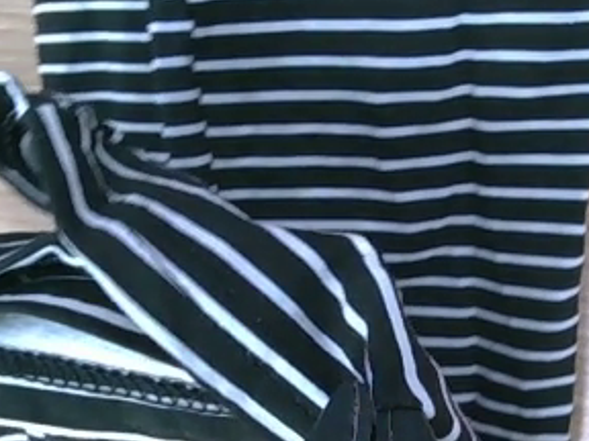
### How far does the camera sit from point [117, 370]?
0.17 m

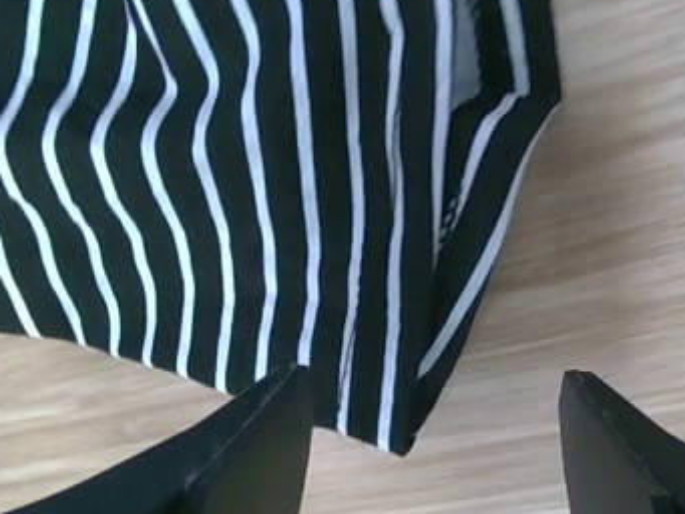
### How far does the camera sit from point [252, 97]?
0.17 m

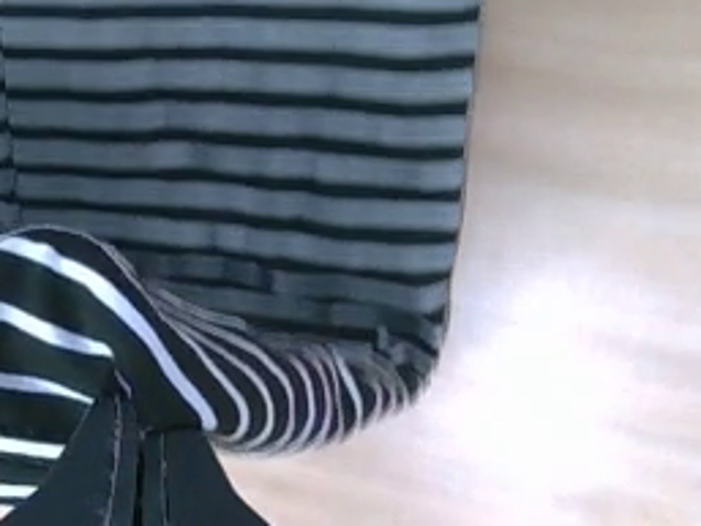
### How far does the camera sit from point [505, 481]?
0.26 m

